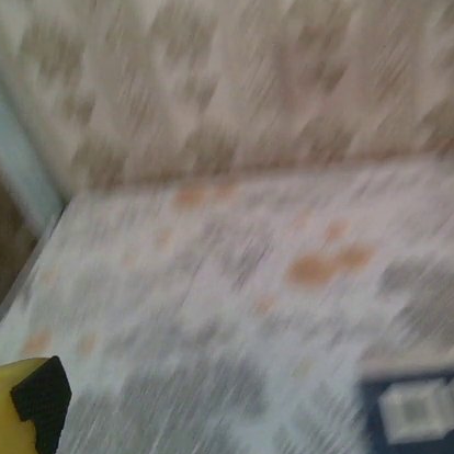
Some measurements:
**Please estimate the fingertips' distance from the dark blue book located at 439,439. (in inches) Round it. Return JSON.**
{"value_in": 8}

